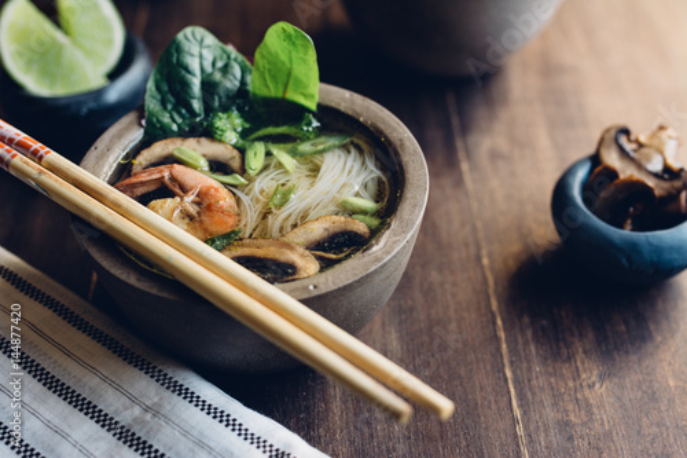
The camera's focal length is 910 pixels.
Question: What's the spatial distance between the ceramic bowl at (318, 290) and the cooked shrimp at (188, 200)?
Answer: roughly 7.6 cm

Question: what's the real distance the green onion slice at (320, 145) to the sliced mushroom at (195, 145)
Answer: roughly 5.6 cm

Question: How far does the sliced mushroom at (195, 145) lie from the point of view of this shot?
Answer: roughly 40.6 cm

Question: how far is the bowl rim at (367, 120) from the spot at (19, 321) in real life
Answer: roughly 17.4 cm

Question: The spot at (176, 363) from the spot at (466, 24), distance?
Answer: roughly 24.5 cm

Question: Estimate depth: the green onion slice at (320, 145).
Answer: roughly 41.6 cm

